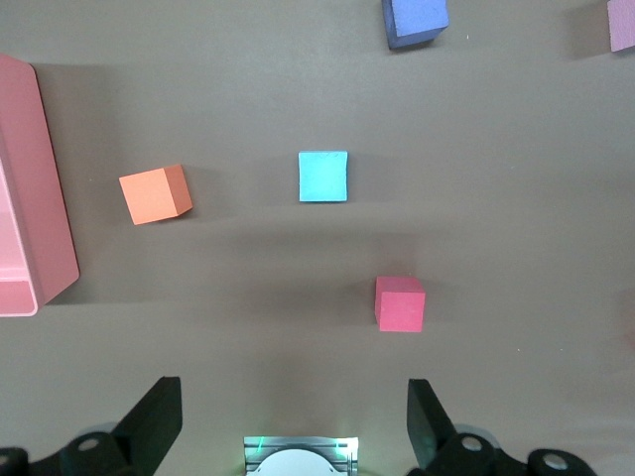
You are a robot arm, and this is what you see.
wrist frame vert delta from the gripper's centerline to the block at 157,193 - Up: 9.5 cm
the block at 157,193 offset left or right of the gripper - Left: 19.3 cm
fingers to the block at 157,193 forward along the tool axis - 32.1 cm
